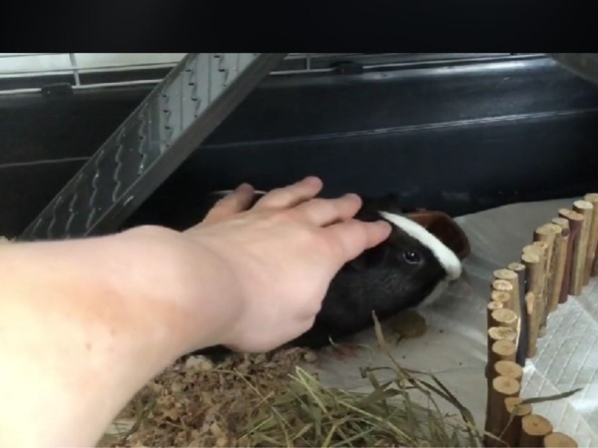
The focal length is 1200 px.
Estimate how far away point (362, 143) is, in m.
1.20
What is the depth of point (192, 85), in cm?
95.4
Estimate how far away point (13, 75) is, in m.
1.13
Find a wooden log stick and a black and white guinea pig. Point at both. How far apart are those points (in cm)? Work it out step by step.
Wooden log stick: pixel (534, 296), depth ≈ 95.7 cm
Black and white guinea pig: pixel (380, 275), depth ≈ 102.8 cm
Gap across the image ≈ 11.9 cm
Depth gap = 102.8 - 95.7 = 7.1 cm
Straight-line distance = sqrt(gap across the image^2 + depth gap^2) = sqrt(11.9^2 + 7.1^2) = 13.9 cm
